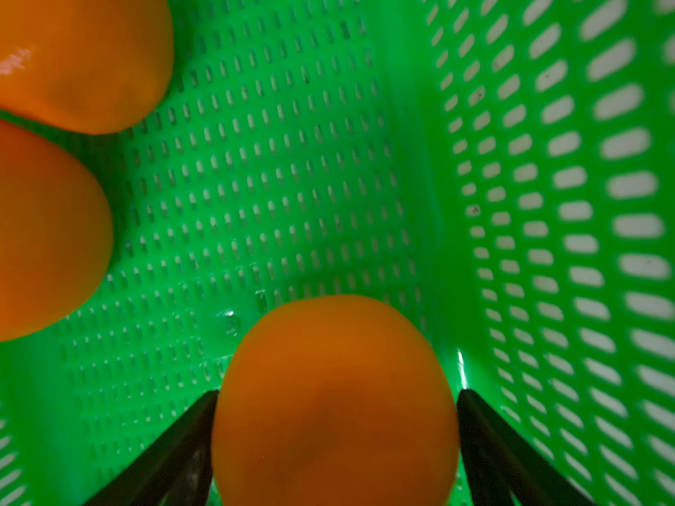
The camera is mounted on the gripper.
- distance from camera to the spot at (76, 264): 101mm.
- distance from camera to the spot at (113, 59): 86mm.
- distance from camera to the spot at (491, 266): 98mm.
- distance from camera to the spot at (150, 343): 126mm.
- distance from camera to the spot at (170, 101): 118mm.
- distance from camera to the spot at (81, 102): 89mm.
- measured depth of the spot at (515, 424): 103mm.
- Euclidean the spot at (81, 102)–the spot at (491, 266): 144mm.
